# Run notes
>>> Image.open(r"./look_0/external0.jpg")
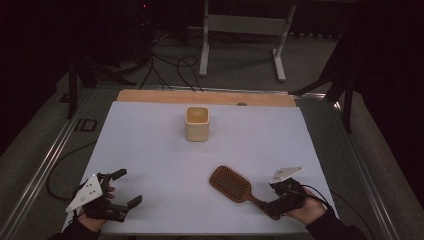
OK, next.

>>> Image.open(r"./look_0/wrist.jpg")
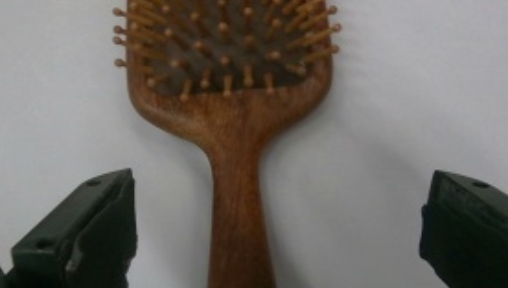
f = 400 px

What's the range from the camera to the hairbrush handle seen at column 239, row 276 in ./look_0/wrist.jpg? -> 0.130 m
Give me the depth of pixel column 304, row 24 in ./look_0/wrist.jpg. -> 0.156 m
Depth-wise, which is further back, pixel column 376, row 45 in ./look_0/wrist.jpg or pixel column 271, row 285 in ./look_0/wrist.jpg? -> Pixel column 376, row 45 in ./look_0/wrist.jpg
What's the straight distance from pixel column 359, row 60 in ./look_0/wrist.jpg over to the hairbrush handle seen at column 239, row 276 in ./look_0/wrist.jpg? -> 0.103 m
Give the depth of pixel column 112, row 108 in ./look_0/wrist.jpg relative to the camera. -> 0.170 m
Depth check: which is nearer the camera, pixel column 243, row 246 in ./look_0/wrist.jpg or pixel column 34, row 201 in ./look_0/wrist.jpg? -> Pixel column 243, row 246 in ./look_0/wrist.jpg
